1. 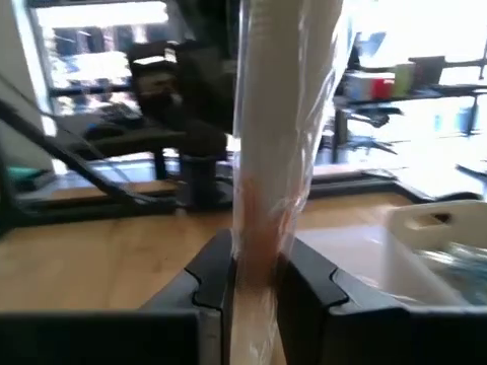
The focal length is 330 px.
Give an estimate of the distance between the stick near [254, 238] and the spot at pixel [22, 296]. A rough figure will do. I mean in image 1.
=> 44 centimetres
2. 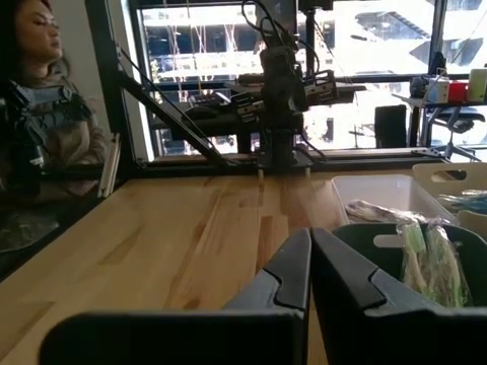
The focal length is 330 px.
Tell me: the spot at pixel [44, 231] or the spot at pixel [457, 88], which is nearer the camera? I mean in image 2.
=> The spot at pixel [44, 231]
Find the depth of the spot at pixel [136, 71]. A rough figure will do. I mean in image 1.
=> 23 centimetres
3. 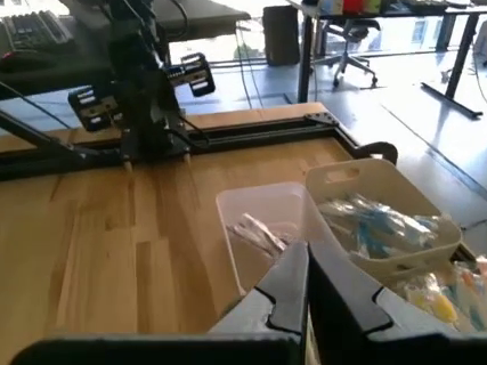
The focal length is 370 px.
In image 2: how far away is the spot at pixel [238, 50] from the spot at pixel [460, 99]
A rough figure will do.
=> 214 centimetres
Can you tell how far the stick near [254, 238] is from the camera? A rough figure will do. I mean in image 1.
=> 8 centimetres
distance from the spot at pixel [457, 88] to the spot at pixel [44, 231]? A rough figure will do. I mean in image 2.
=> 241 centimetres
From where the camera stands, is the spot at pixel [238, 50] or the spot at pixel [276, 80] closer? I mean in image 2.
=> The spot at pixel [276, 80]
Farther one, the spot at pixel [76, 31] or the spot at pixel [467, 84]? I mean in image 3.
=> The spot at pixel [467, 84]
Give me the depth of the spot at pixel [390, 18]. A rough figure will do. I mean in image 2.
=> 309 centimetres
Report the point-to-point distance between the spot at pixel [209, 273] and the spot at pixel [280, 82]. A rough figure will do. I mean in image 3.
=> 308 centimetres
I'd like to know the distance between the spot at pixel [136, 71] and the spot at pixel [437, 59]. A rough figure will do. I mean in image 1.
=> 267 centimetres
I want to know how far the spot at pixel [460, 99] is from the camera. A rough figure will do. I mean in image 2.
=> 205 centimetres
